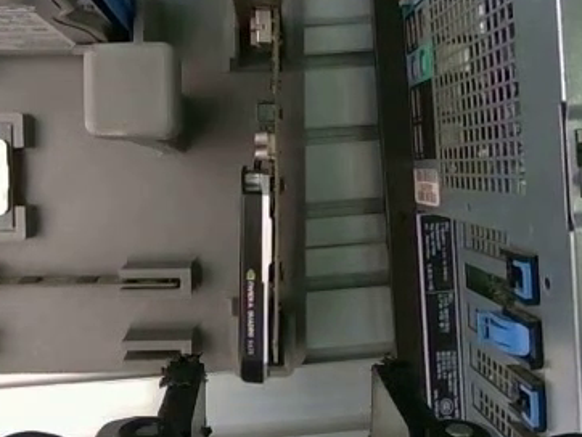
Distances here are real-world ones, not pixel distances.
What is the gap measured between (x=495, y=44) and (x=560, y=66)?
0.146 ft

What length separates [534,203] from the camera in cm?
20.0

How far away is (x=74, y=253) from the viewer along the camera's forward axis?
12.99 inches

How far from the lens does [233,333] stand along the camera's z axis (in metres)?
0.331

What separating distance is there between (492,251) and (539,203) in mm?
43

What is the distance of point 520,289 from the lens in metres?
0.209

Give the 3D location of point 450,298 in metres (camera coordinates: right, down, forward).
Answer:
(0.083, 0.041, 0.336)

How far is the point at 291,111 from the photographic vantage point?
335 mm

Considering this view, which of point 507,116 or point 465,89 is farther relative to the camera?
point 465,89

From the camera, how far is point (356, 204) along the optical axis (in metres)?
0.346

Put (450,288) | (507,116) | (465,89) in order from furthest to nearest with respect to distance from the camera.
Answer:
(450,288) > (465,89) > (507,116)

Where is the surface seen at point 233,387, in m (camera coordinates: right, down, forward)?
(-0.032, 0.093, 0.349)

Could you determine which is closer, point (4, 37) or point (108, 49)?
point (108, 49)

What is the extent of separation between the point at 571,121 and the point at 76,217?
0.245 metres

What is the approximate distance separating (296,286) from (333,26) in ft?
0.463

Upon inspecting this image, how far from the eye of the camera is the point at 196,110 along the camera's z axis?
33.0 centimetres

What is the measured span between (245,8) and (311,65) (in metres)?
0.094

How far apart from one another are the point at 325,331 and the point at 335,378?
26 mm

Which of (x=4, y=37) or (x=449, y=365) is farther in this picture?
(x=449, y=365)

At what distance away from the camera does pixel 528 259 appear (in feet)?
0.668

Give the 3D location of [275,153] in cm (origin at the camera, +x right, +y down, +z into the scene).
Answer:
(-0.6, -2.7, 25.8)

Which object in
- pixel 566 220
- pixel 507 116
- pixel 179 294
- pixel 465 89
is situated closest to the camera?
pixel 566 220

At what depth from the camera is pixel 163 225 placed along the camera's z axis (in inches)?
13.11
